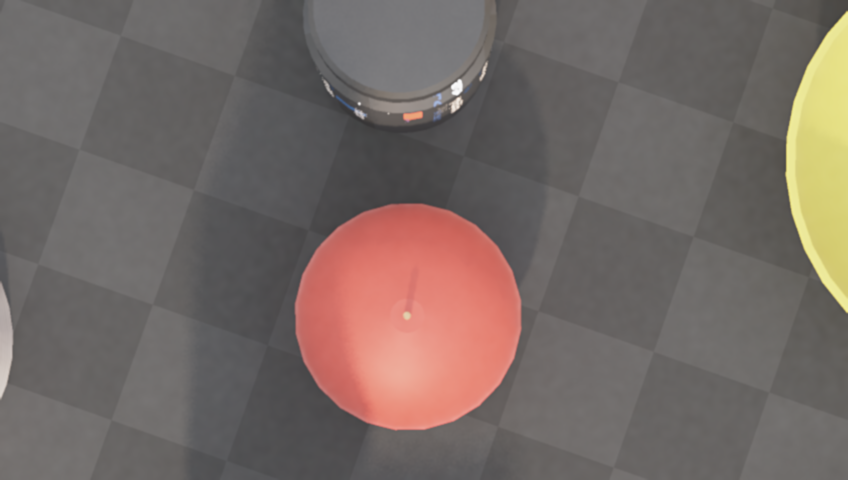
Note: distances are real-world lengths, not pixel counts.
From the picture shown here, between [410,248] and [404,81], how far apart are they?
6.1 cm

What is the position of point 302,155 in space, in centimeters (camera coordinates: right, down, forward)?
(-4.7, -3.3, 73.9)

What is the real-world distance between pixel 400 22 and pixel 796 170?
6.27 inches

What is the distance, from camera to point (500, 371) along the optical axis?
2.244ft

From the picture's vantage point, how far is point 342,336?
666mm

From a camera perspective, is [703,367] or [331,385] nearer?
[331,385]

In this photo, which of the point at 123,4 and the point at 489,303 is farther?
the point at 123,4

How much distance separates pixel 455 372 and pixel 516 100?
126mm

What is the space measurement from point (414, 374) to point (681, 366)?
4.91 inches

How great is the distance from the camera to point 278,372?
2.413 ft

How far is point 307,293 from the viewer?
2.235ft

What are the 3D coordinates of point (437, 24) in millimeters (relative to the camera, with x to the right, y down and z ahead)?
(5, -73, 646)

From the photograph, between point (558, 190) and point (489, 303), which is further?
point (558, 190)

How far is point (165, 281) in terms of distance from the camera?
0.737 metres

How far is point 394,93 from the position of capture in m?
0.645

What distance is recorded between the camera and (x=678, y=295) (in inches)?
29.00

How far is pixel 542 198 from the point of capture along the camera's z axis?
73.8 cm

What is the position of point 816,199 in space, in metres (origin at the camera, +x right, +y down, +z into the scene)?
(0.146, -0.015, 0.715)

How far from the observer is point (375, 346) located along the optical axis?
0.662 m

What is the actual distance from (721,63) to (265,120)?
177mm

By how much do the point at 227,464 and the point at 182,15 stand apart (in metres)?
0.174
